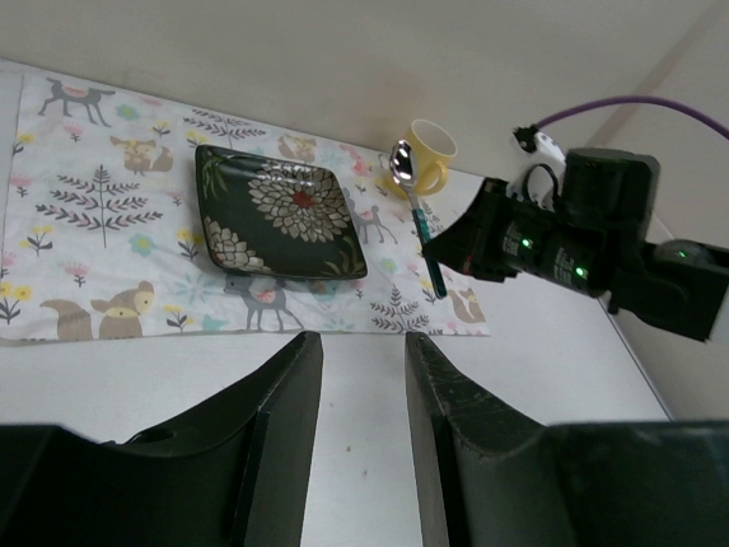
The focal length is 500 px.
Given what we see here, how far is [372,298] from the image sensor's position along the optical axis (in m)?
0.613

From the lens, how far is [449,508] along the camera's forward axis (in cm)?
6.0

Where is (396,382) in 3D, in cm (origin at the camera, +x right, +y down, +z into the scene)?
(3.6, 12.2, 55.3)

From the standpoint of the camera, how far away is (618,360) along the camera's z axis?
31.12 inches

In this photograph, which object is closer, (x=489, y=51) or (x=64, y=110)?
(x=64, y=110)

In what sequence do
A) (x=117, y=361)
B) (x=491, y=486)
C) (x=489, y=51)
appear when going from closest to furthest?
(x=491, y=486)
(x=117, y=361)
(x=489, y=51)

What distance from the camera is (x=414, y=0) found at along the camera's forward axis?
652 millimetres

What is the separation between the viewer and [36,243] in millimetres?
459

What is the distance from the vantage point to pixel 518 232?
454mm

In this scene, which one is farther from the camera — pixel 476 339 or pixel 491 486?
pixel 476 339

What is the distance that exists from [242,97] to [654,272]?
1.857ft

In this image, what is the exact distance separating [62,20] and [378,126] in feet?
1.413

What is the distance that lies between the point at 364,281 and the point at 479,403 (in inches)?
21.14

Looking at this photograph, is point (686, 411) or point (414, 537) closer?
point (414, 537)

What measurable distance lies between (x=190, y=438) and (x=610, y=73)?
96.0 cm

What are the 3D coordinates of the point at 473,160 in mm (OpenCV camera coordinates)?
(203, -209, 922)

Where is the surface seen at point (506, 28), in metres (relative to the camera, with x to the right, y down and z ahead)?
(0.207, -0.356, 0.720)

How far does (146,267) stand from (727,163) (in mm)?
850

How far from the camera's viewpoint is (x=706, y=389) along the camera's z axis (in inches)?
29.99

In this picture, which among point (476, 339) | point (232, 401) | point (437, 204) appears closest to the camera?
point (232, 401)

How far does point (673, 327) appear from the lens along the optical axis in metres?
0.363

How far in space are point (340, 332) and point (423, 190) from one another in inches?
11.81

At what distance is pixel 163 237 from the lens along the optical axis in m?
0.527
